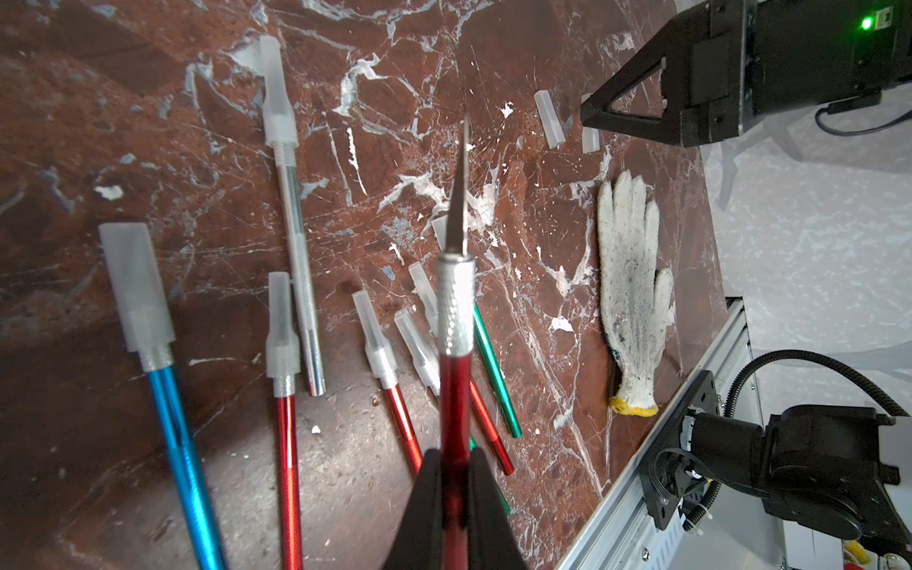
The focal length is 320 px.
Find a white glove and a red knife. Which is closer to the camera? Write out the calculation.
White glove: at (632, 277), depth ≈ 31.6 cm
Red knife: at (456, 394), depth ≈ 7.5 cm
Comparison: 7.5 < 31.6
Answer: red knife
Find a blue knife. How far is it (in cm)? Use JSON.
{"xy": [173, 420], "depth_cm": 11.2}
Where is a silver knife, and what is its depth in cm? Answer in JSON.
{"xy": [300, 277], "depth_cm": 13.9}
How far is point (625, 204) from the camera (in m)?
0.32
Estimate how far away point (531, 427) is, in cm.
22.9
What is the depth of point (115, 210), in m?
0.11
